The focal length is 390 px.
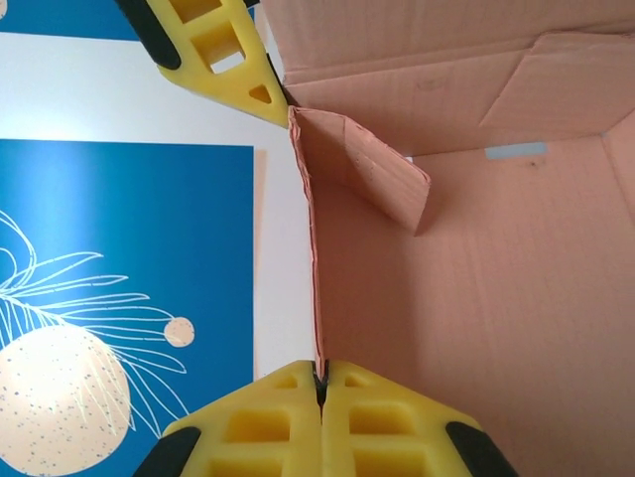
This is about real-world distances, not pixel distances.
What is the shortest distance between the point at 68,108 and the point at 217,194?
0.20 metres

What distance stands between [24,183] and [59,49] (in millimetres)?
165

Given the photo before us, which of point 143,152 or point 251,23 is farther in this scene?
point 143,152

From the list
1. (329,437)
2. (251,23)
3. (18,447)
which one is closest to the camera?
(329,437)

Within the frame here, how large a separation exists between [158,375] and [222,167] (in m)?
0.26

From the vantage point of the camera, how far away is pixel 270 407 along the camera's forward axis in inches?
2.83

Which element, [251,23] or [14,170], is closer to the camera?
[251,23]

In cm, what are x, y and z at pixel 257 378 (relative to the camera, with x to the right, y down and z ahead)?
(-7.5, 17.2, 47.9)

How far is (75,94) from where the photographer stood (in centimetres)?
46.3

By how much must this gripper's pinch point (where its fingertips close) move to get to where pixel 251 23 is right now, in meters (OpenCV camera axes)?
(-0.018, -0.087, 0.001)

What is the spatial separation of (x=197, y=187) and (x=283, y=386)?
433 millimetres

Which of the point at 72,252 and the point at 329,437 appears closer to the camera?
the point at 329,437

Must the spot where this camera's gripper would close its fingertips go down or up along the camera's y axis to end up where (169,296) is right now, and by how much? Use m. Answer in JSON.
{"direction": "down", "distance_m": 0.036}

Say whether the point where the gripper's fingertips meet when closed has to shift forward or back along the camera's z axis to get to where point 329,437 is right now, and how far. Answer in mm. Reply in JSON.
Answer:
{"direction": "back", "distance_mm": 31}

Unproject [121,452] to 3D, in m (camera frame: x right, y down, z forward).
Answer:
(-0.234, 0.255, 0.459)

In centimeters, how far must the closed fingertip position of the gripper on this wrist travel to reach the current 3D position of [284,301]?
39.7

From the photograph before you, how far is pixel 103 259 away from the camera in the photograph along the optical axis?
463mm

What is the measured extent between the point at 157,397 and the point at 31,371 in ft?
0.48

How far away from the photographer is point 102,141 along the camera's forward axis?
466mm

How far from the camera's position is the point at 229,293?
0.48m

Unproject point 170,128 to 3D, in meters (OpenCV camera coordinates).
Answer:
(-0.181, -0.134, 0.476)

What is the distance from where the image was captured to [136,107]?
0.47m

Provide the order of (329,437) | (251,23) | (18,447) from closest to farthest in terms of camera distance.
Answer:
(329,437) < (251,23) < (18,447)

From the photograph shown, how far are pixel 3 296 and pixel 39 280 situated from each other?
1.65 inches

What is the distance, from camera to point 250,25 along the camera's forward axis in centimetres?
9.4

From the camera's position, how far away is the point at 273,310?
1.587ft

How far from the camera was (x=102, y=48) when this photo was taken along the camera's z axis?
1.536 ft
